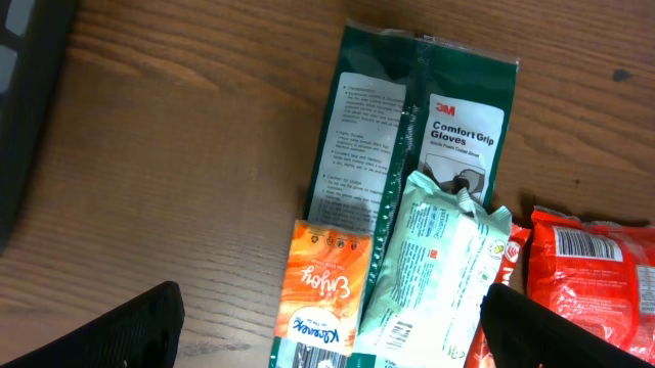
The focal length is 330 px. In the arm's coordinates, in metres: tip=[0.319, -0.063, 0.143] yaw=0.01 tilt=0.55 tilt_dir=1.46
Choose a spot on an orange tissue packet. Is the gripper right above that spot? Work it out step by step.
Orange tissue packet: at (321, 297)
Spot straight below the gripper: (315, 255)
Offset right in the picture: about 0.004 m
Offset up in the picture: about -0.025 m
Picture right, in the arm's axes = (cos(yaw), sin(yaw)) = (cos(0.01), sin(0.01)) = (1.000, 0.010)
Picture up, in the arm's axes = (-sin(yaw), cos(yaw)) = (-0.010, 1.000)
Move = offset right * picture right + offset up * picture up = 0.004 * (1.000, 0.010) + (-0.025) * (-0.010, 1.000) = (0.004, -0.025) m
Goal = tip + move = (0.319, -0.063) + (0.004, -0.025) = (0.323, -0.088) m
Length of the move = sqrt(0.004^2 + (-0.025)^2) = 0.025 m
Lined up (within 0.02 m)? 0.025 >= 0.02, so no
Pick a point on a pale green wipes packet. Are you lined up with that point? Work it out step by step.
Pale green wipes packet: at (448, 239)
Spot straight below the gripper: (315, 255)
Offset right in the picture: about 0.086 m
Offset up in the picture: about 0.010 m
Picture right, in the arm's axes = (cos(yaw), sin(yaw)) = (cos(0.01), sin(0.01)) = (1.000, 0.010)
Picture up, in the arm's axes = (-sin(yaw), cos(yaw)) = (-0.010, 1.000)
Move = offset right * picture right + offset up * picture up = 0.086 * (1.000, 0.010) + 0.010 * (-0.010, 1.000) = (0.086, 0.011) m
Goal = tip + move = (0.319, -0.063) + (0.086, 0.011) = (0.405, -0.052) m
Length of the move = sqrt(0.086^2 + 0.011^2) = 0.087 m
Lined up (within 0.02 m)? 0.087 >= 0.02, so no
